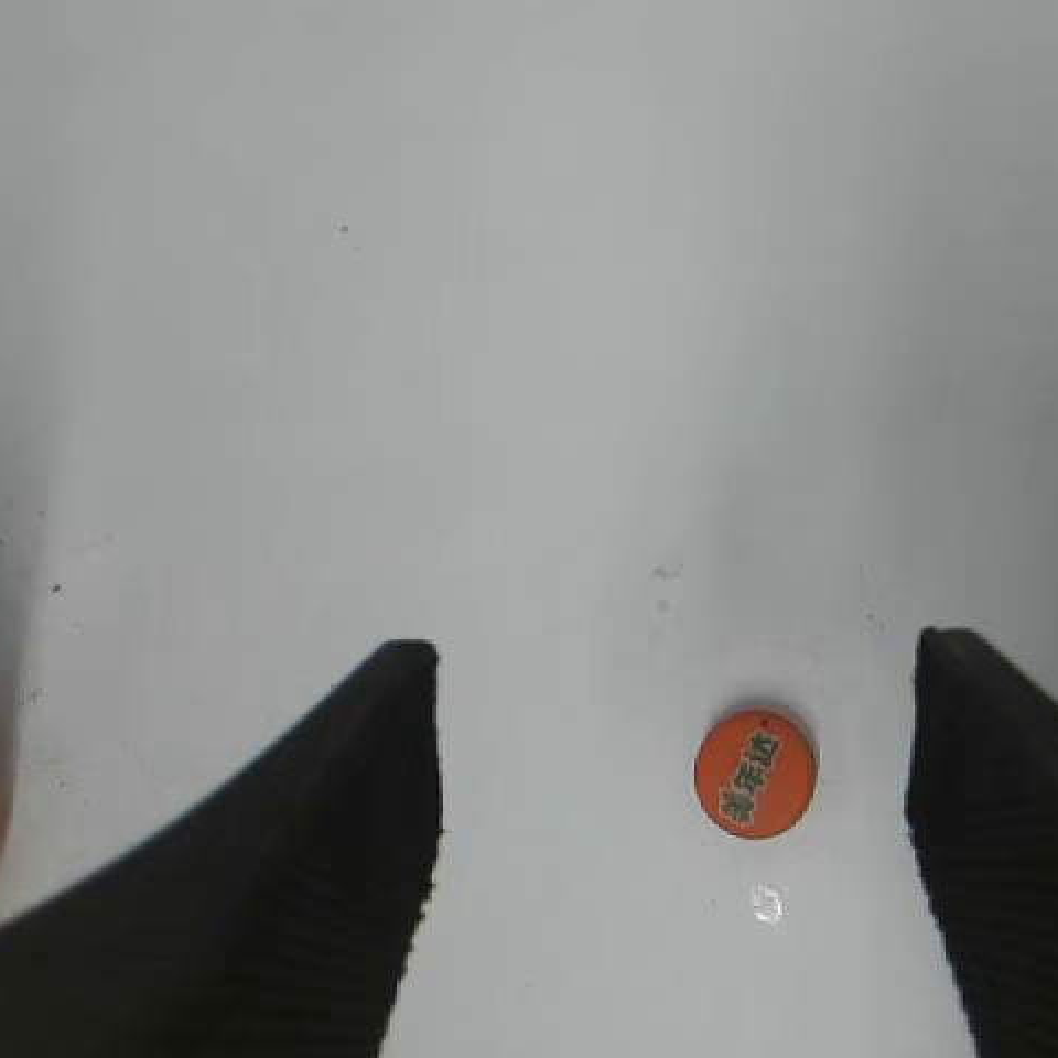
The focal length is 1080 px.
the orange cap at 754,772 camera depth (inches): 10.4
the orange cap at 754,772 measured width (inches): 1.2
